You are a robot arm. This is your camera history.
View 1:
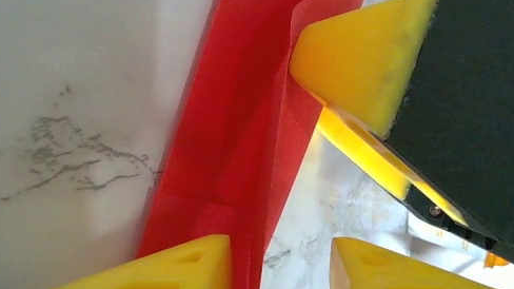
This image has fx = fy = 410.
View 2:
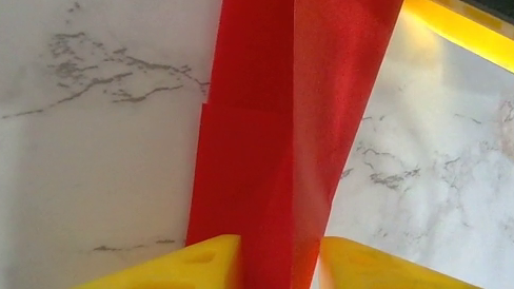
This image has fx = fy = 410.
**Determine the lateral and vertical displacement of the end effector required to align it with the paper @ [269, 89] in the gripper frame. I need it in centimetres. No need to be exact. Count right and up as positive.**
(0, 3)

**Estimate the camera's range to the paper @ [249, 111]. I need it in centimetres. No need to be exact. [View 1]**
12

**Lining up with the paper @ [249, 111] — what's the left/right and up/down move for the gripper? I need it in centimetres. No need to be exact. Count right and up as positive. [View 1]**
(-1, 2)

